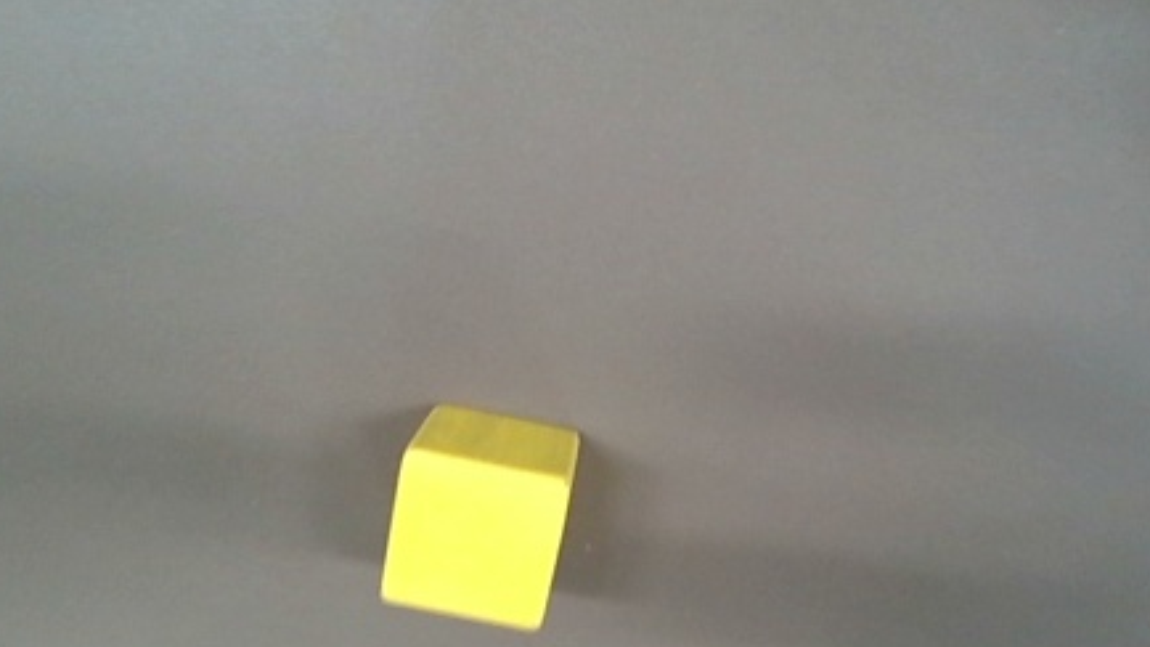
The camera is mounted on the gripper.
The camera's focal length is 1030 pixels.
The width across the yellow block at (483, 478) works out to 4.9 cm.
